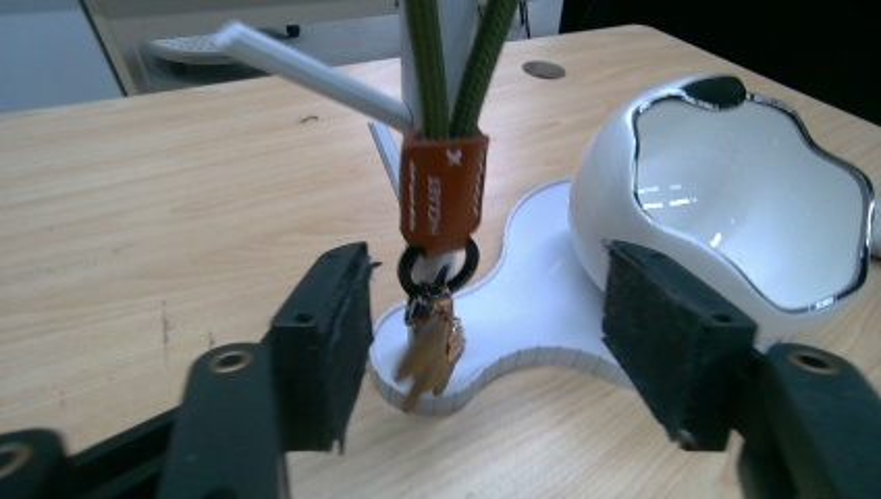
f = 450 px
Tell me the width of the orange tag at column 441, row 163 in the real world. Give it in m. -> About 0.024 m.
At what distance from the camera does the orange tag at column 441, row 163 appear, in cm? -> 12.2 cm, roughly.
